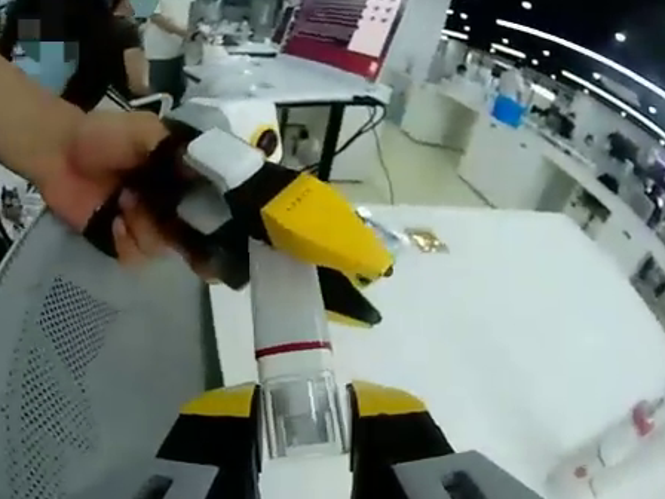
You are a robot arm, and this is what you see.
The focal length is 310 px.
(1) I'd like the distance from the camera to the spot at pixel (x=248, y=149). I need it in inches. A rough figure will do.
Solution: 5 inches
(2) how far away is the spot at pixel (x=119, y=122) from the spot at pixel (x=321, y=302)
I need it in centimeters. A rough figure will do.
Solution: 15 centimeters
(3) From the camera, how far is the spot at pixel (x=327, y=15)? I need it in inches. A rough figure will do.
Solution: 21 inches
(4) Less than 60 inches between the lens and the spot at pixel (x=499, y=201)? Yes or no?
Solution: no
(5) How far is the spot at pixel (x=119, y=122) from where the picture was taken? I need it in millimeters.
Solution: 137 millimeters
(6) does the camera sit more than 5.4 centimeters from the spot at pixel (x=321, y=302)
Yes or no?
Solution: yes
